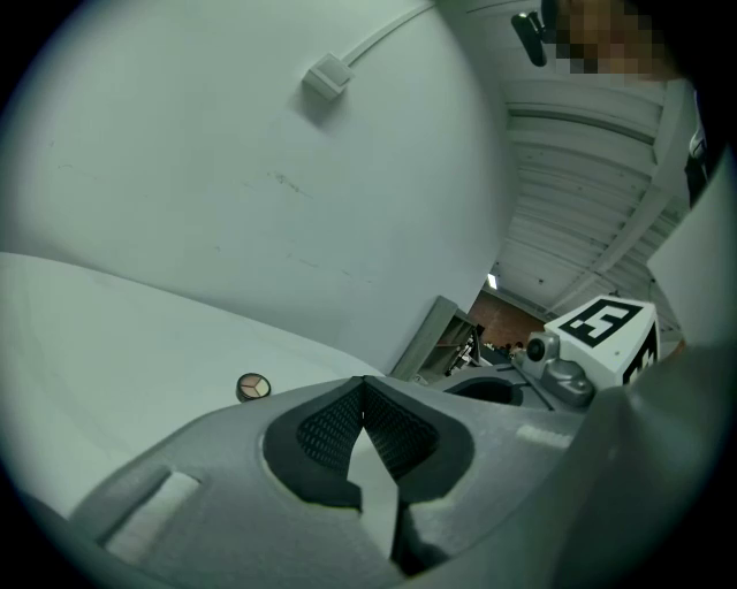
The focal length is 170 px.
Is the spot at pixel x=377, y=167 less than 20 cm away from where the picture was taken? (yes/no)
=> No
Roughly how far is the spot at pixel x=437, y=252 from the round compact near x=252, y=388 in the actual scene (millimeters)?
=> 863 mm
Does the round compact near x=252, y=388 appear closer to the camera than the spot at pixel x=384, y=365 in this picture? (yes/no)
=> Yes
